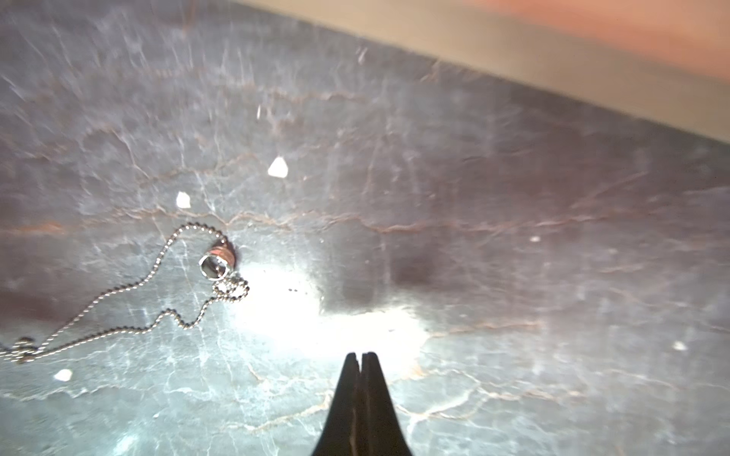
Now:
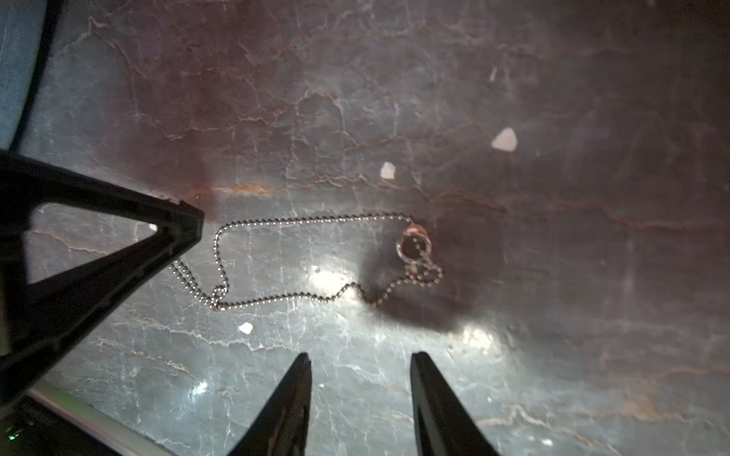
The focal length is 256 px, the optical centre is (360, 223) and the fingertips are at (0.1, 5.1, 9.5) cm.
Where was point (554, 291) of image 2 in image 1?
[338, 290]
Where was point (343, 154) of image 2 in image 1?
[137, 187]
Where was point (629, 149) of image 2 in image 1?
[368, 171]
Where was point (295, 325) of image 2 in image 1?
[117, 361]
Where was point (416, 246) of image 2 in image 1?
[220, 266]
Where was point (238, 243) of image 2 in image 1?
[39, 287]
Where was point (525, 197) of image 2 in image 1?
[302, 215]
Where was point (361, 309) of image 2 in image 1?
[181, 332]
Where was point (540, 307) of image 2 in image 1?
[331, 304]
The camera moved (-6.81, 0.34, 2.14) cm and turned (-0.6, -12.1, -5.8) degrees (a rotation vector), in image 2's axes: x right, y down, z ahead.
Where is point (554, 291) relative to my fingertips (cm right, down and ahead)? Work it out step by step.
Same point in image 1: (338, 290)
Lens distortion: small
With the camera's turn undone = (338, 290) rotated by (0.6, 12.1, 5.8) degrees = (386, 287)
Shift in x = 386 - 554 = -168 px
Pixels from centre = 386 - 360 = 26 px
Depth = (focal length * move right - pixels from centre * move ahead) / shift = (256 * (-6.81) - 26 * 2.14) / (-168) = (-1743.36 - 55.64) / (-168) = -1799 / (-168) = 10.7 cm
Right of the camera = (x - centre x) * depth / focal length = (554 - 360) * 10.7 / 256 = 8.1 cm
Down from the camera = (y - centre y) * depth / focal length = (291 - 223) * 10.7 / 256 = 2.8 cm
Offset = (right, down, depth) - fingertips = (8.1, 2.8, 10.7) - (0.1, 5.1, 9.5) = (8.0, -2.3, 1.2) cm
Would closing now pinch that exact spot? no
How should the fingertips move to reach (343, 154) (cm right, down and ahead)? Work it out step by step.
Same point in image 1: (137, 187)
Lens distortion: small
With the camera's turn undone = (137, 187) rotated by (0.6, 12.1, 5.8) degrees = (222, 173)
Shift in x = 222 - 343 = -121 px
Pixels from centre = 222 - 360 = -138 px
Depth = (focal length * move right - pixels from centre * move ahead) / shift = (256 * (-6.81) - (-138) * 2.14) / (-121) = (-1743.36 - (-295.32)) / (-121) = -1448.04 / (-121) = 12.0 cm
Right of the camera: about -0.8 cm
Down from the camera: about -3.0 cm
Offset = (right, down, depth) - fingertips = (-0.8, -3.0, 12.0) - (0.1, 5.1, 9.5) = (-0.9, -8.1, 2.5) cm
Would closing now pinch that exact spot? no
